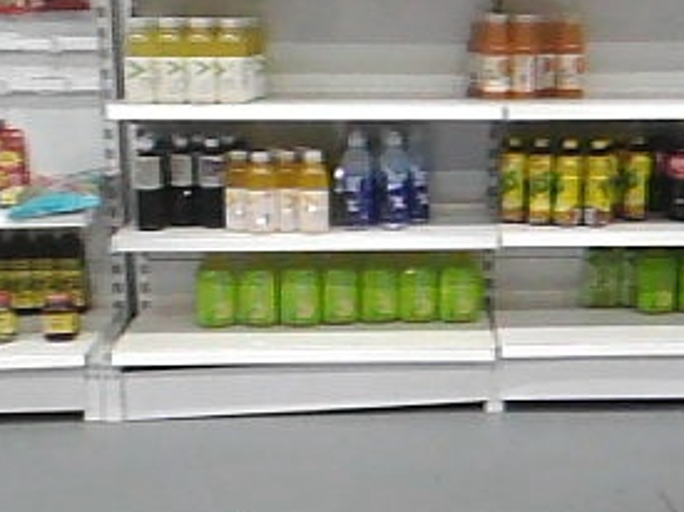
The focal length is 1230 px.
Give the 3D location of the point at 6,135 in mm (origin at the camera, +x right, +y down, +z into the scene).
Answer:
(-790, -283, 3070)

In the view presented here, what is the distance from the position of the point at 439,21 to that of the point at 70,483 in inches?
53.68

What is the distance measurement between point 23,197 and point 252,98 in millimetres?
561

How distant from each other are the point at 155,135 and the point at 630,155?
110.6cm

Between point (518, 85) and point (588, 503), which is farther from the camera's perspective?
point (518, 85)

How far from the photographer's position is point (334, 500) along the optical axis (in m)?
2.38

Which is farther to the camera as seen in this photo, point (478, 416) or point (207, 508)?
point (478, 416)

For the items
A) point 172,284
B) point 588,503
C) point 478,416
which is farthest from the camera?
point 172,284

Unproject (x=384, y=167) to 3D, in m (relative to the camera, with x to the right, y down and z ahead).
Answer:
(0.096, -0.202, 2.837)

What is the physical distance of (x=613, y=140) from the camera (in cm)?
288.8

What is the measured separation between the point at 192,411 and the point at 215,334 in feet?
0.67

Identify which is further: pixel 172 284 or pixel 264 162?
pixel 172 284

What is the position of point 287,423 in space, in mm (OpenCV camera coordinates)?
(-124, 380, 2787)

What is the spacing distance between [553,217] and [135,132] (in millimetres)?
984

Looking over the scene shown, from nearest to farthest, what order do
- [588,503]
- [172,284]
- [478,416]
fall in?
[588,503], [478,416], [172,284]

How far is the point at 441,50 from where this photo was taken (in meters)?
3.00

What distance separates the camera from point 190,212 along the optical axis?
114.53 inches

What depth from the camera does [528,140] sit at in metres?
2.91

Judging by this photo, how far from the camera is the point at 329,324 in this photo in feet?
9.78

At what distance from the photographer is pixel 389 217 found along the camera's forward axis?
287.0 centimetres

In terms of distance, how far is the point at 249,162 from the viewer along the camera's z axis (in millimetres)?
2815

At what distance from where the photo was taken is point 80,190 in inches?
114.55

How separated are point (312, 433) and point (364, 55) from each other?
93.5cm
